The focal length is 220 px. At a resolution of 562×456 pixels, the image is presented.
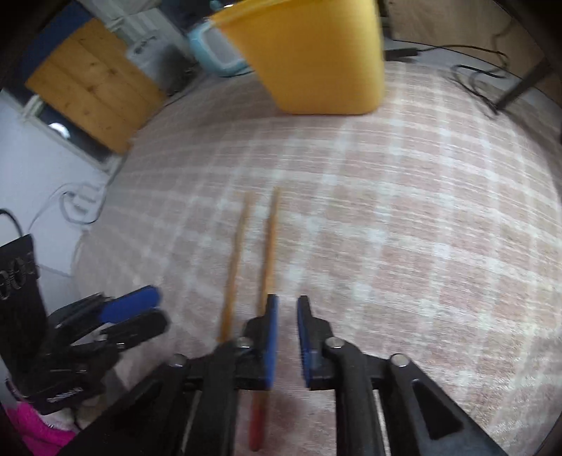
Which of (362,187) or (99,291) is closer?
(362,187)

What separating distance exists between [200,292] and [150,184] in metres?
0.225

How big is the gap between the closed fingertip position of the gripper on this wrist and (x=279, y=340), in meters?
0.035

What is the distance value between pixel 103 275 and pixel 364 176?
0.415 metres

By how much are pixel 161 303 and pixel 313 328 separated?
0.599 ft

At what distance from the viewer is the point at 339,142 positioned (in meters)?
0.178

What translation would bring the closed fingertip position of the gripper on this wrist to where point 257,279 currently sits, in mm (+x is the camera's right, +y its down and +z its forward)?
(-21, -9, 36)

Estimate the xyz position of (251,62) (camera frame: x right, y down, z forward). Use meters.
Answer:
(-0.030, -0.173, 0.150)

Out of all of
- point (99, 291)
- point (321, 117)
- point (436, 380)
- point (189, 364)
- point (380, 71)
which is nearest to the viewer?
point (189, 364)

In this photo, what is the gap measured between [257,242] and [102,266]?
1.085 ft

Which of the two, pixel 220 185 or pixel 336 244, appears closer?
pixel 336 244

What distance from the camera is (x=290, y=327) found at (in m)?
0.143

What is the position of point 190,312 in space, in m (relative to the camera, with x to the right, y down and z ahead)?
(-0.086, 0.064, 0.180)

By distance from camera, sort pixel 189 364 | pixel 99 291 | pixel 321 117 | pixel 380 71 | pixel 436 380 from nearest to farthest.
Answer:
1. pixel 189 364
2. pixel 436 380
3. pixel 380 71
4. pixel 321 117
5. pixel 99 291

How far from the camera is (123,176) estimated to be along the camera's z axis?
0.376m

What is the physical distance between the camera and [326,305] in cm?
13.9

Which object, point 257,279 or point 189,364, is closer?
point 189,364

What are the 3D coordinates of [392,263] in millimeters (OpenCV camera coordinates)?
(73, 13, 131)

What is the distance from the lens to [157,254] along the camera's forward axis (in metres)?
0.226

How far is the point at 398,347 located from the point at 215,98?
43.4 centimetres

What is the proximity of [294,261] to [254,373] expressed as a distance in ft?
0.326

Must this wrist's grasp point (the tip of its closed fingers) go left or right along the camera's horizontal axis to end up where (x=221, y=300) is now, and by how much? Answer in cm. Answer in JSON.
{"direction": "left", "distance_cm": 5.3}

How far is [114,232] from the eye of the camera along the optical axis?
304 mm

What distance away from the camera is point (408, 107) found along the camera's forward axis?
16.2cm

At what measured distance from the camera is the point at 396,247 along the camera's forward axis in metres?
0.133

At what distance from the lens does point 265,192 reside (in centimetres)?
19.0

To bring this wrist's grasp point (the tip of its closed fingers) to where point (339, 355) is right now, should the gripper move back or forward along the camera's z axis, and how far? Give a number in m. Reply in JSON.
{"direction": "back", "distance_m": 0.058}
